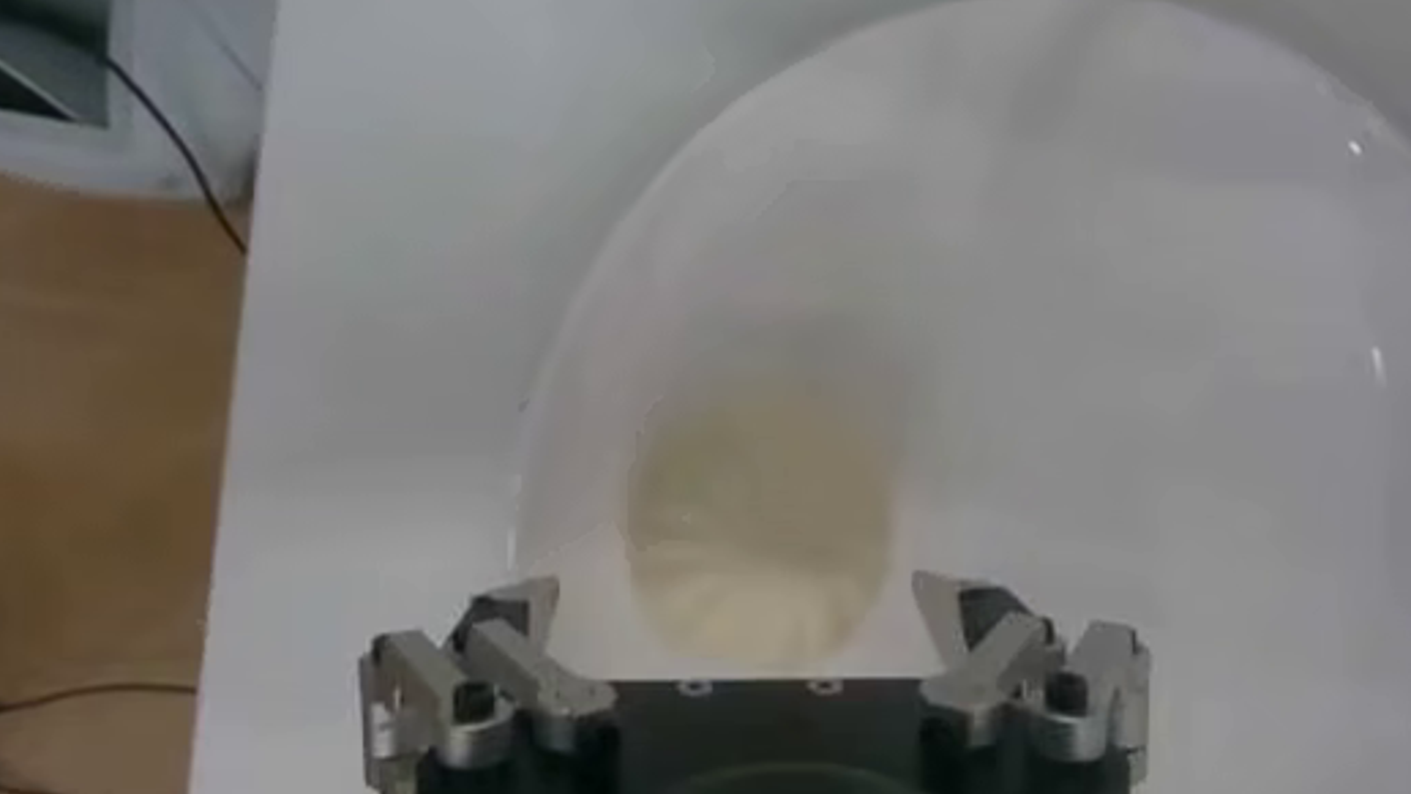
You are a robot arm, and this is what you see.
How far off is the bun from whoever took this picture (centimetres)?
26.8 centimetres
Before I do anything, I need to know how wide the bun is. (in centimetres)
8.0 centimetres
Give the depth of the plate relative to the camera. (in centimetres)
27.6 centimetres
